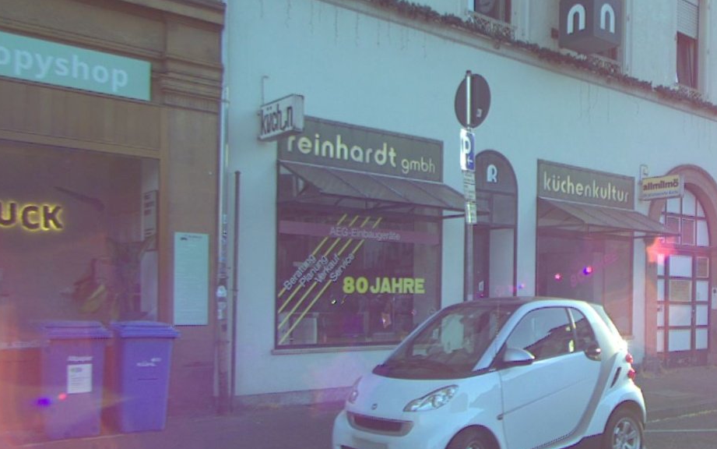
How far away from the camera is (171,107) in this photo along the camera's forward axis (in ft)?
29.6

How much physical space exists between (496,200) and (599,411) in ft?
20.8

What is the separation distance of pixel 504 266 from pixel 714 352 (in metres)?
6.34

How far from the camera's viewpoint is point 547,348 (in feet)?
22.7

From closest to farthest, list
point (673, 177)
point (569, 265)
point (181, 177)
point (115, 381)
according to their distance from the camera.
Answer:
point (115, 381) < point (181, 177) < point (673, 177) < point (569, 265)

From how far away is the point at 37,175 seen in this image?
1141 centimetres

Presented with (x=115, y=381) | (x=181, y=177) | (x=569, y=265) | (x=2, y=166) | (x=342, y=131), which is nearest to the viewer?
(x=115, y=381)

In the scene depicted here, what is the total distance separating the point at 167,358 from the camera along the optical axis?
316 inches

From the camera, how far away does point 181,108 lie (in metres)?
9.08

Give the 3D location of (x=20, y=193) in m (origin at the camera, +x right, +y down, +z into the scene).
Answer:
(-4.60, -0.38, 11.27)

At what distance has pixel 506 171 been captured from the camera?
12.4 metres

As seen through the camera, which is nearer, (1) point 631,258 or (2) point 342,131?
(2) point 342,131

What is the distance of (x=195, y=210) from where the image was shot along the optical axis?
9.07 m

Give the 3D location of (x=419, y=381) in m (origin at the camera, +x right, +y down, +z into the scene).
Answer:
(0.48, 1.19, 5.99)

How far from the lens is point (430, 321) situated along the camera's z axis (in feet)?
23.1

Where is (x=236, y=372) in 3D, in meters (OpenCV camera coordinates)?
(-1.42, 1.67, 9.18)

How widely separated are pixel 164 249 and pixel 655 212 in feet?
31.0

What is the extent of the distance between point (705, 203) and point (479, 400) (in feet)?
39.1

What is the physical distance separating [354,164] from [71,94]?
352cm

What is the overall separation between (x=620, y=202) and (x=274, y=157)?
6.94 metres

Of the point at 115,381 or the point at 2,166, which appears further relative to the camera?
the point at 2,166

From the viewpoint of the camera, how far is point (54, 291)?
37.4 feet

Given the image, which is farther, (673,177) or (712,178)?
(712,178)
